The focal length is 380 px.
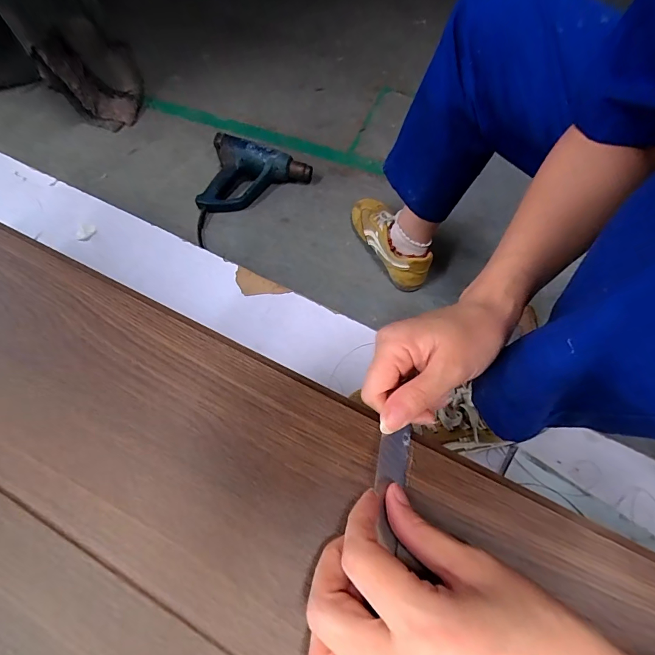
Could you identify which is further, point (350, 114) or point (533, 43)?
point (350, 114)

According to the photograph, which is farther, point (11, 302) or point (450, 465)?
point (11, 302)

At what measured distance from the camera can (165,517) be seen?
208mm

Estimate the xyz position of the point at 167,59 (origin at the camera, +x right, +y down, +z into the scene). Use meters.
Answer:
(-0.435, -0.728, 1.034)

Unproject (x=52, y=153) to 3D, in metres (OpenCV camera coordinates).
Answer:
(-0.673, -0.426, 0.930)

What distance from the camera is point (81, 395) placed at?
23.9 cm

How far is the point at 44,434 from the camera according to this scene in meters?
0.23

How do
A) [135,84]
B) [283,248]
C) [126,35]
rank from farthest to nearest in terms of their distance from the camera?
1. [135,84]
2. [126,35]
3. [283,248]

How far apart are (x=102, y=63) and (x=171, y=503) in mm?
1210

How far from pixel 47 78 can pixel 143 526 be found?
114.3 cm

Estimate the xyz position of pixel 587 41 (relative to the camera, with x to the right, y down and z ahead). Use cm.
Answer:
(27.5, -30.2, 40.2)

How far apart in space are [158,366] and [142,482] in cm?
7.1

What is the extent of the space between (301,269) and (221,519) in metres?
0.61

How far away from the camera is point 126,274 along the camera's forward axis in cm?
57.2

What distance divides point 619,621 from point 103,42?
1348 mm

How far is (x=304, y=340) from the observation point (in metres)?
0.53

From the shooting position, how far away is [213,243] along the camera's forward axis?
31.49 inches

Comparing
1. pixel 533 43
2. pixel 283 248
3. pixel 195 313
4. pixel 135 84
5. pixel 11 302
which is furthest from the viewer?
pixel 135 84

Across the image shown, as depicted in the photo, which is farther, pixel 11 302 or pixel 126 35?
pixel 126 35

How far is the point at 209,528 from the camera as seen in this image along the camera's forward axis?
20.4cm

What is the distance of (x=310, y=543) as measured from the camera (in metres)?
0.20

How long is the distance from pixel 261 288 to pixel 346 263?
10.95 inches

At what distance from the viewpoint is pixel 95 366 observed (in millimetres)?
248
